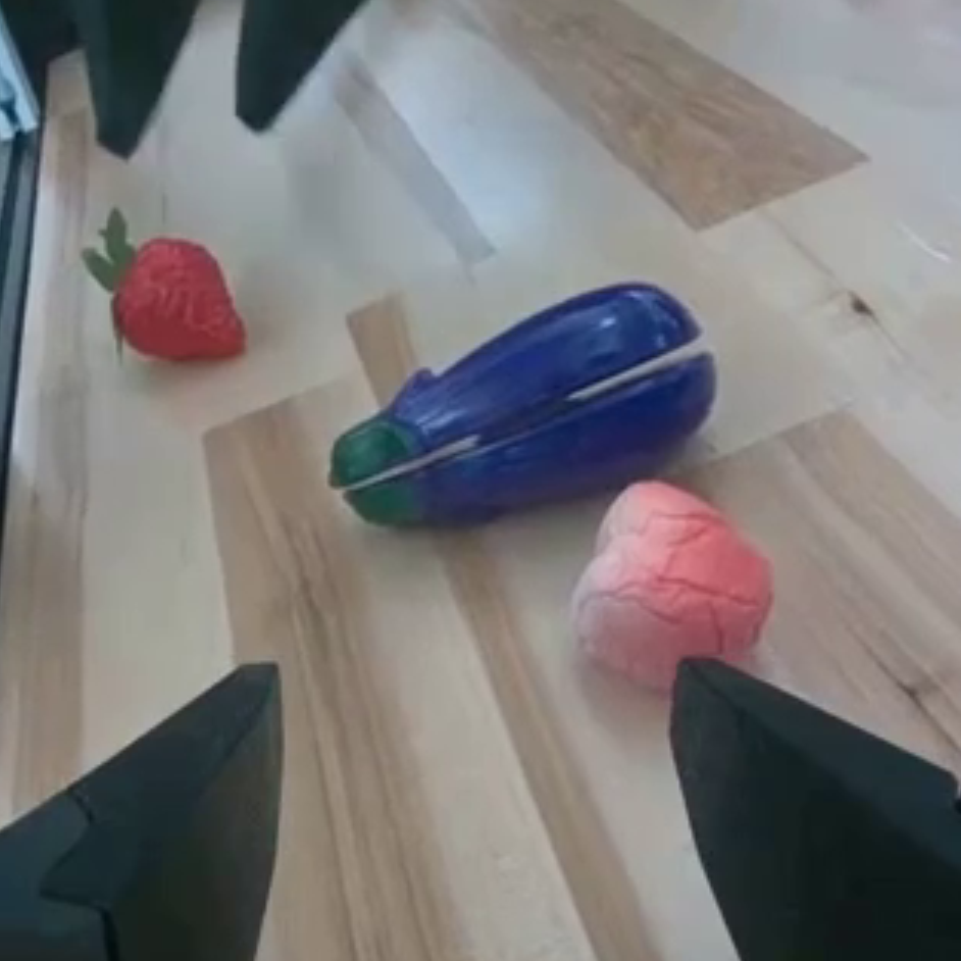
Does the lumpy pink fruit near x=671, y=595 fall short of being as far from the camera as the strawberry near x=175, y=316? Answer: Yes
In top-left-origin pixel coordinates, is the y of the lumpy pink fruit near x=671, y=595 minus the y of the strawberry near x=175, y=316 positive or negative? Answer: Positive
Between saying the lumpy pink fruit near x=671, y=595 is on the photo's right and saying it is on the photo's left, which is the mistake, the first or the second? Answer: The second
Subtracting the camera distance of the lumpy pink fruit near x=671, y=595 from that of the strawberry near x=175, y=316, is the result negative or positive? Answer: Positive
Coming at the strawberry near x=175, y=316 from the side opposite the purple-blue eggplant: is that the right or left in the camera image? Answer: Left
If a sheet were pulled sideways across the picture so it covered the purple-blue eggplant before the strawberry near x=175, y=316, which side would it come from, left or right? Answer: Right
